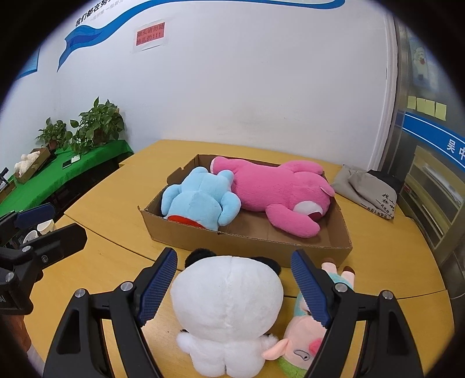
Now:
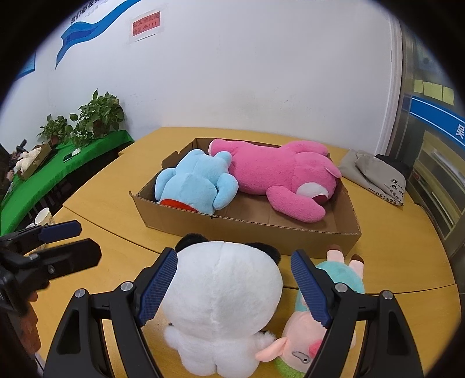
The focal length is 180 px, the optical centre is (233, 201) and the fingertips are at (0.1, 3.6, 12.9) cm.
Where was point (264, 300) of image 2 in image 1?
[269, 306]
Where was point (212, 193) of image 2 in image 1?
[217, 210]
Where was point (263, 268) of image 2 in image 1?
[268, 279]
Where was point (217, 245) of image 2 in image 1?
[227, 259]
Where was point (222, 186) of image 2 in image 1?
[226, 204]
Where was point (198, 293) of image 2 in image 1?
[214, 301]
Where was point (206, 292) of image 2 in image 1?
[221, 300]
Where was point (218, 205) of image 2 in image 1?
[223, 222]
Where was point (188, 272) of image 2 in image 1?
[203, 283]
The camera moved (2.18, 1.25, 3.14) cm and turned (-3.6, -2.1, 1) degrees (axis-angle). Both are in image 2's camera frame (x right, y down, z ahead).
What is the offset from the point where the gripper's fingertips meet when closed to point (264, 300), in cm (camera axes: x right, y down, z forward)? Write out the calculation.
Same point in image 1: (269, 306)
Lens distortion: too large to triangulate
Estimated depth: about 16.7 cm
Right of the camera: about 3.2 cm
Down from the camera: about 10.5 cm
Offset = (right, down, depth) - fingertips = (3.2, 10.5, 16.7) - (0.1, 3.6, 12.9) = (3.1, 6.9, 3.8) cm
Would the fingertips close on that exact spot? no
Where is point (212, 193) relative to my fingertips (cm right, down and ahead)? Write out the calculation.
Same point in image 1: (217, 210)
Lens distortion: small
Corrected for the turn = (217, 210) rotated by (3.6, 2.1, -1) degrees = (224, 199)
Disparity in x = 224 - 212 = 12 px
Pixels from centre = 224 - 233 = -9 px
Depth = (focal length * move right - pixels from centre * move ahead) / disparity = (180 * 2.18 - (-9) * 3.14) / 12 = (392.4 - (-28.26)) / 12 = 420.66 / 12 = 35.1 cm
Right of the camera = (x - centre x) * depth / focal length = (212 - 233) * 35.1 / 180 = -4.1 cm
Down from the camera = (y - centre y) * depth / focal length = (193 - 201) * 35.1 / 180 = -1.6 cm
Offset = (right, down, depth) - fingertips = (-4.1, -1.6, 35.1) - (0.1, 3.6, 12.9) = (-4.2, -5.2, 22.2) cm
Would the fingertips close on that exact spot? no
